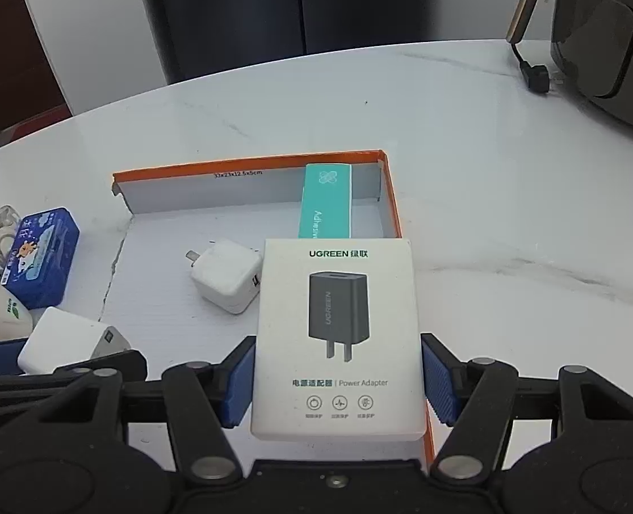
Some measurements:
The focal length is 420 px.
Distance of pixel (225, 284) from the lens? Pixel (225, 284) sits about 11 inches away.
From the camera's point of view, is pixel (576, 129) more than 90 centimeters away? No.
